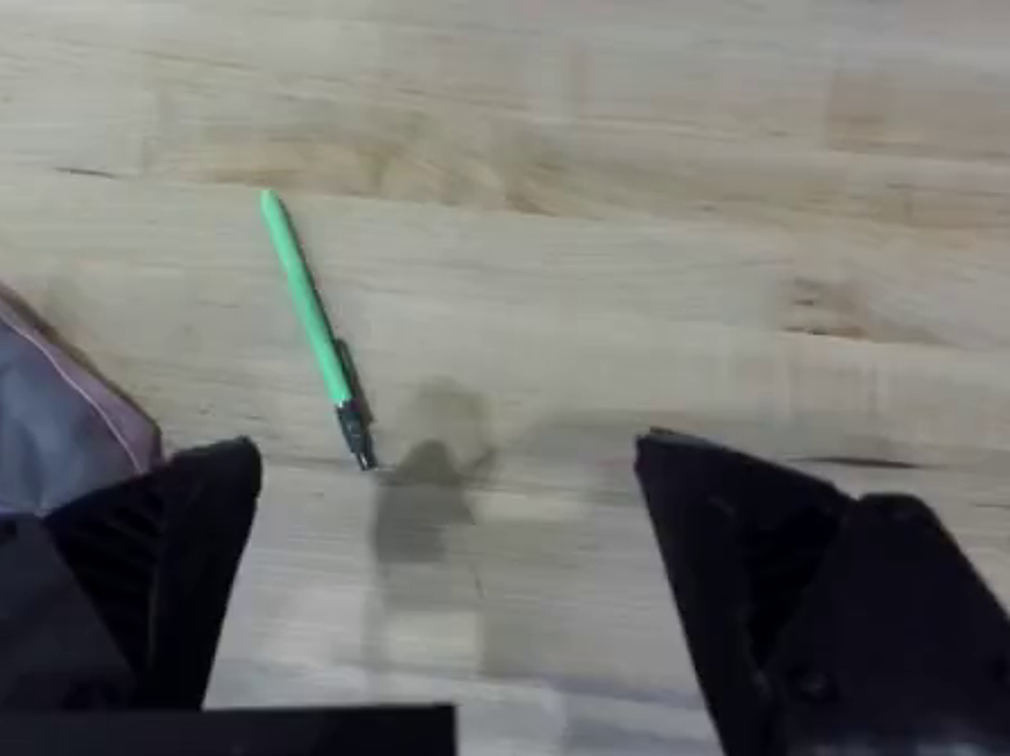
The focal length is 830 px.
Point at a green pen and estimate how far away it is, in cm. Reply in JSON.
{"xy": [329, 349], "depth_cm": 39.8}
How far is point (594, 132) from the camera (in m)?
0.41
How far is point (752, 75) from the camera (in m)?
0.41
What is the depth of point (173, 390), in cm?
40.8
